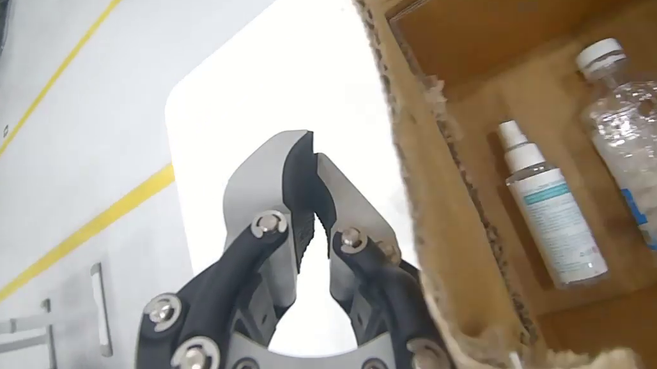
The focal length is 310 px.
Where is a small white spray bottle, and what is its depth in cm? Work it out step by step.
Pixel: (551, 214)
Edges: (508, 122), (585, 283)
Apparent span = sqrt((585 - 508)^2 + (283 - 122)^2) = 178 px
Real span ≈ 14.0 cm
Distance = focal length * real span / apparent span = 310 * 14.0 / 178 = 24.4 cm
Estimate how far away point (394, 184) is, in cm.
33.9
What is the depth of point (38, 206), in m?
2.194
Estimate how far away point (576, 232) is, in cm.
22.2
